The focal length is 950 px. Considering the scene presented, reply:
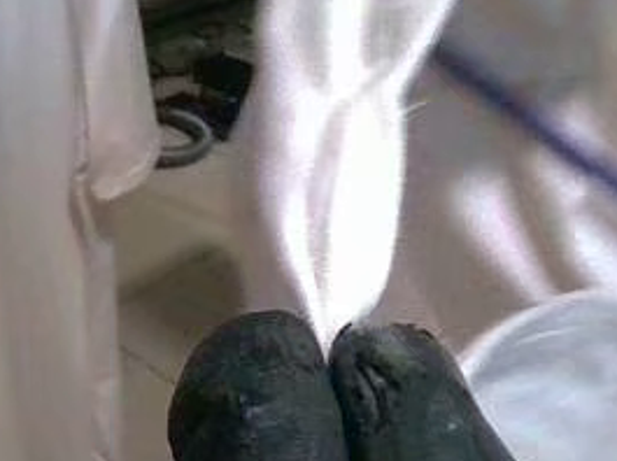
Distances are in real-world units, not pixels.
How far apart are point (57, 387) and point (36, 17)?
0.36 metres

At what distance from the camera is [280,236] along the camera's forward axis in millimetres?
107

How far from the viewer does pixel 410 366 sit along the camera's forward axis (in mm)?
80

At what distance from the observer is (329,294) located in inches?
3.97

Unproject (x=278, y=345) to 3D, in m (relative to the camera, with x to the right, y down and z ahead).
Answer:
(-0.003, 0.011, 0.084)

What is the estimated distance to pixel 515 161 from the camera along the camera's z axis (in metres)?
0.18

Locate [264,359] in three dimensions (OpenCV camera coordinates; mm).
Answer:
(-4, 11, 81)

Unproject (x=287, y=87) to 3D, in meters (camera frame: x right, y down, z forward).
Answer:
(-0.003, -0.019, 0.129)

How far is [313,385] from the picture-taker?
7.9 cm

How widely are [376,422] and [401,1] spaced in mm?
81

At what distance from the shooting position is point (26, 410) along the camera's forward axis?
0.88m

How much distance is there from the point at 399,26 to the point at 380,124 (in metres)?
0.02

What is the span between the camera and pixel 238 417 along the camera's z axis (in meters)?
0.07

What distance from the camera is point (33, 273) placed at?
0.81 meters

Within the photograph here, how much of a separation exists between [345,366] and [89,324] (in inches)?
31.05

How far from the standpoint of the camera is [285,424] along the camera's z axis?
7.1 cm
